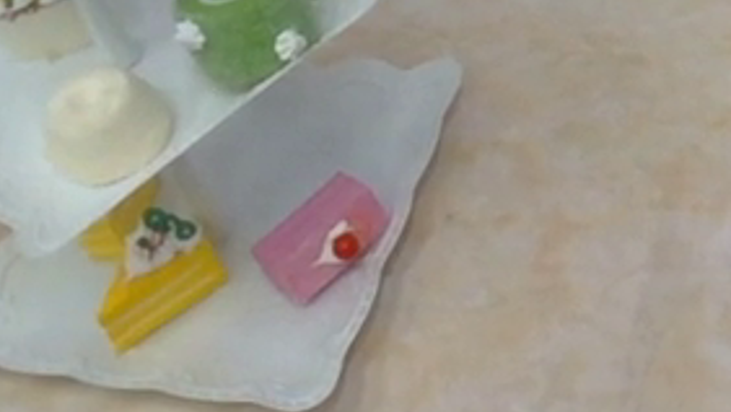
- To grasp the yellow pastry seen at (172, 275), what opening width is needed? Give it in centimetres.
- Roughly 4.6 cm.
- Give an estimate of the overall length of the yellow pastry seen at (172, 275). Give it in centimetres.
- About 6.5 cm, I think.
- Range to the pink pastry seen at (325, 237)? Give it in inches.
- Close to 22.6 in.
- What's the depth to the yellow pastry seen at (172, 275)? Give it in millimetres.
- It's about 590 mm away.
